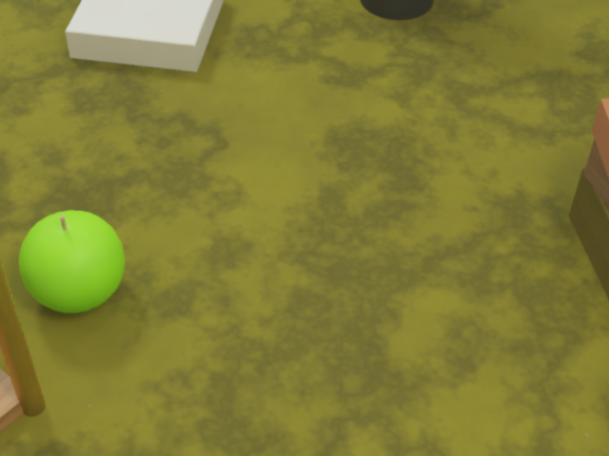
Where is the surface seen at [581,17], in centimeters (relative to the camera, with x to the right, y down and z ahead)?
(21.9, -16.6, 81.0)

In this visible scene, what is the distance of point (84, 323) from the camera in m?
0.60

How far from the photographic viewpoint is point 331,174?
686 millimetres

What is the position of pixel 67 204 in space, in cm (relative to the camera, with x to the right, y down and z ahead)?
(-15.5, -1.5, 66.3)

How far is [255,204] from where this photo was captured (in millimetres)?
665

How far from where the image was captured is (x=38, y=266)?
56.6cm

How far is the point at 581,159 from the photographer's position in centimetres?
69.9

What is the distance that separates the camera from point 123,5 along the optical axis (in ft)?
2.53

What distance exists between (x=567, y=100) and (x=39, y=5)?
1.370ft

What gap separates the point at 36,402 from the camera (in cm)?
54.6

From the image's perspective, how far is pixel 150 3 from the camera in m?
0.77

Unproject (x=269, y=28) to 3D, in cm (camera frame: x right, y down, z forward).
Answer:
(-2.7, -15.6, 79.6)

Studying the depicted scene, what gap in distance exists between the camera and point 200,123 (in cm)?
71.8

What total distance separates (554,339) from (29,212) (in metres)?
0.34
